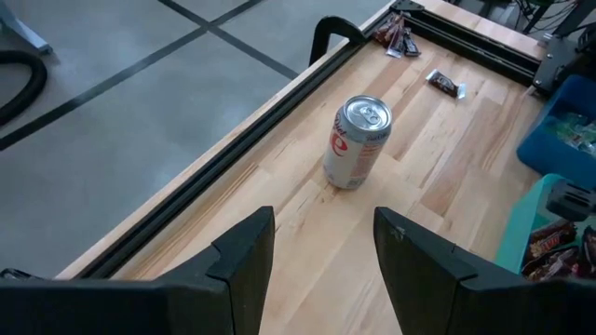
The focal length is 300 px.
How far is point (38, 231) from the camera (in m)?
1.177
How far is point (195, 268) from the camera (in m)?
0.062
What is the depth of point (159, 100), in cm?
162.3
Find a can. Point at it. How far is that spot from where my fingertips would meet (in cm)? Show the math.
Where the fingertips would meet: pixel (327, 222), depth ≈ 11.0 cm
Can: pixel (360, 129), depth ≈ 32.3 cm
Ahead = object depth − fingertip depth = 32.3 − 11.0 = 21.3 cm
Right of the fingertips ≈ 5.5 cm
Down from the fingertips ≈ -6.2 cm
Straight-line distance = √(ahead² + right² + down²) = √(21.3² + 5.5² + (-6.2)²) = 22.9 cm
